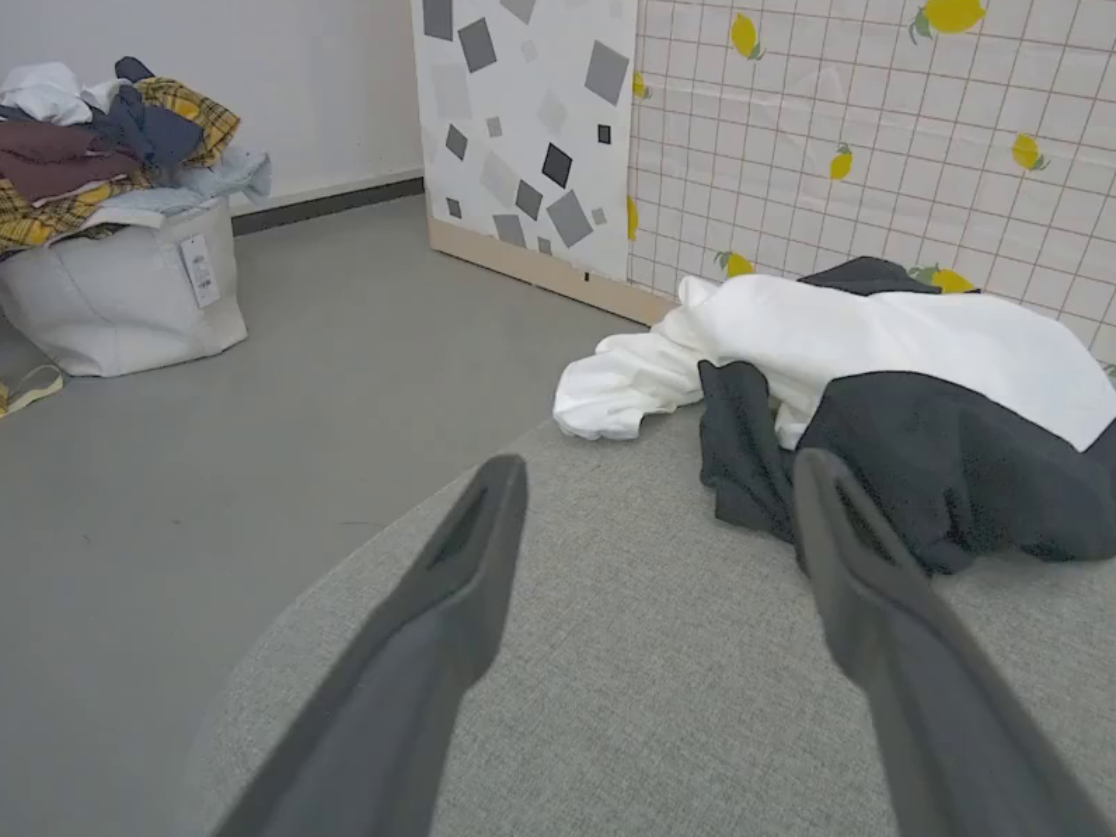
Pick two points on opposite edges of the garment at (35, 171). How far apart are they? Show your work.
True size ~ 10.9 cm
Endpoints: (32, 202), (41, 123)
Size in the image = sqrt((41 - 32)**2 + (202 - 123)**2) = 80 px
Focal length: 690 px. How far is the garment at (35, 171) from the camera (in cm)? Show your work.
Depth = focal length * true size / size in the image = 690 * 10.9 / 80 = 94.0 cm
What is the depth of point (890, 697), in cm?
8.7
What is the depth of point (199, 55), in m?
1.445
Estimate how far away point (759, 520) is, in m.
0.314
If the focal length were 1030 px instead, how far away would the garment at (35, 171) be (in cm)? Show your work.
Depth = focal length * true size / size in the image = 1030 * 10.9 / 80 = 140.3 cm
